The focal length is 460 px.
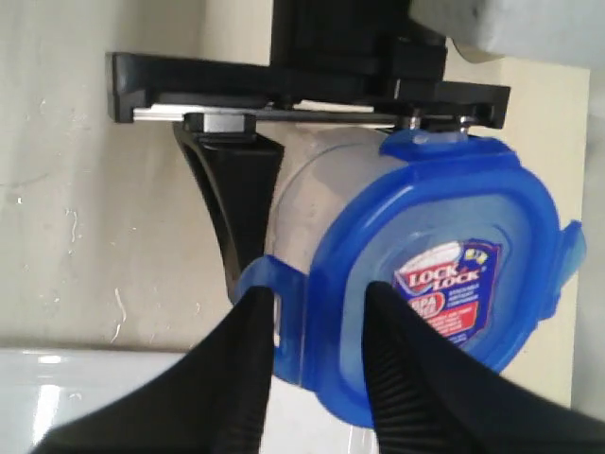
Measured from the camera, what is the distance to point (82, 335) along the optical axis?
233mm

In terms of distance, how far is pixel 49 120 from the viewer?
0.738 feet

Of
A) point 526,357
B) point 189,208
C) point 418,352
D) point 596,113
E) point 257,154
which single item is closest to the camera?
point 418,352

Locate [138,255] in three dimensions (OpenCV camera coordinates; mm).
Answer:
(-87, 26, 249)

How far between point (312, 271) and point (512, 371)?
1.366 feet

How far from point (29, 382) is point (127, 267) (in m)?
0.07

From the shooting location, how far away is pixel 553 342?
1.635 feet

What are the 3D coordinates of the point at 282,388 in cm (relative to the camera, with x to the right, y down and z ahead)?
(-1.2, 11.5, 29.9)

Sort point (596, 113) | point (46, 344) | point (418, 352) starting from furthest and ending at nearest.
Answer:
point (596, 113) → point (46, 344) → point (418, 352)

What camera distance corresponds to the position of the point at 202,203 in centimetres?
27.1

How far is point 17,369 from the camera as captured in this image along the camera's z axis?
21.9 cm

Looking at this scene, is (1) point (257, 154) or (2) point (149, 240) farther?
(2) point (149, 240)

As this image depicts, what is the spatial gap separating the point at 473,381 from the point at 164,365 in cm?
22.1

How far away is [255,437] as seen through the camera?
0.292ft

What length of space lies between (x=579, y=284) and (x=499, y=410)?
57.8 cm

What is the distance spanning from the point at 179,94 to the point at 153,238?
14.4 cm

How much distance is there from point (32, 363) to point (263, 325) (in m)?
0.18

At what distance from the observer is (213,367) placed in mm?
76

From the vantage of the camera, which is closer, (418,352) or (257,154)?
(418,352)

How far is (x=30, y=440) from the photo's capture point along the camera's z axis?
8.67 inches

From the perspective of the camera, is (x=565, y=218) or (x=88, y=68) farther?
(x=565, y=218)

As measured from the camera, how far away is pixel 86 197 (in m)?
0.23

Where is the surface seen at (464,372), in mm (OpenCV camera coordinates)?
(26, 26, 74)
